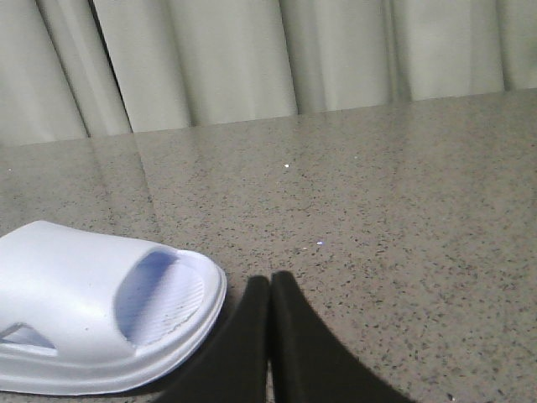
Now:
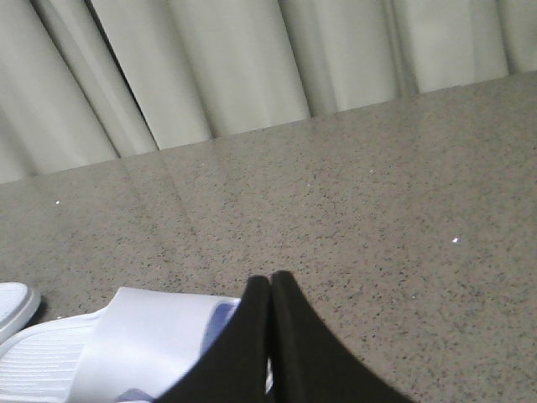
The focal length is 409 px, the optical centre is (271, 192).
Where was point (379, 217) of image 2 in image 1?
[360, 194]
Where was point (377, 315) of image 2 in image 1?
[348, 282]
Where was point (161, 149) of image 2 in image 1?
[135, 132]
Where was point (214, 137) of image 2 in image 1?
[193, 125]
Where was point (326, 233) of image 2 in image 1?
[299, 206]
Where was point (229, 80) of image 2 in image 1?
[216, 66]
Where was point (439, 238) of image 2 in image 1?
[426, 215]
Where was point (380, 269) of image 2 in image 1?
[356, 240]
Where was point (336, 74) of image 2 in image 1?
[328, 71]
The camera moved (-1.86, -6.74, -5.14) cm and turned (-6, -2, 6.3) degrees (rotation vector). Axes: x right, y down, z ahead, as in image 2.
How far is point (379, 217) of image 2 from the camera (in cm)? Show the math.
Same point in image 1: (360, 194)
Lens distortion: small
Without the rotation = (360, 194) rotated by (6, 2, -6.3) degrees = (373, 140)
Parallax in y = 140 − 217 = -77 px
Pixels from centre = 140 − 192 = -52 px
Depth = (focal length × move down − pixels from centre × move ahead) / parallax = (409 × (-6.74) − (-52) × (-5.14)) / (-77) = (-2756.66 − 267.28) / (-77) = -3023.94 / (-77) = 39.3 cm
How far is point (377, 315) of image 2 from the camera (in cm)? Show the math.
Same point in image 1: (348, 282)
Lens distortion: small
Without the rotation = (348, 282) rotated by (6, 2, -6.3) degrees = (369, 229)
Parallax in y = 229 − 315 = -86 px
Pixels from centre = 229 − 192 = 37 px
Depth = (focal length × move down − pixels from centre × move ahead) / parallax = (409 × (-6.74) − 37 × (-5.14)) / (-86) = (-2756.66 − (-190.18)) / (-86) = -2566.48 / (-86) = 29.8 cm
